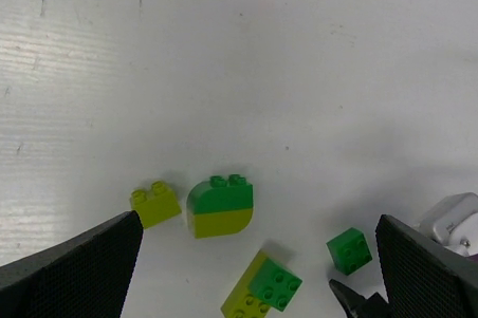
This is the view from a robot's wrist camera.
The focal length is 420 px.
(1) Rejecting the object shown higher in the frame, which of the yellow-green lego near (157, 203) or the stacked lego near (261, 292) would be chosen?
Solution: the stacked lego
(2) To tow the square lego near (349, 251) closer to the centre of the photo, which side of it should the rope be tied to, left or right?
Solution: left
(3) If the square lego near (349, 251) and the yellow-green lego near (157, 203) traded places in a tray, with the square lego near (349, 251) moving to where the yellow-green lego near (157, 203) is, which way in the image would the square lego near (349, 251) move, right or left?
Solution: left
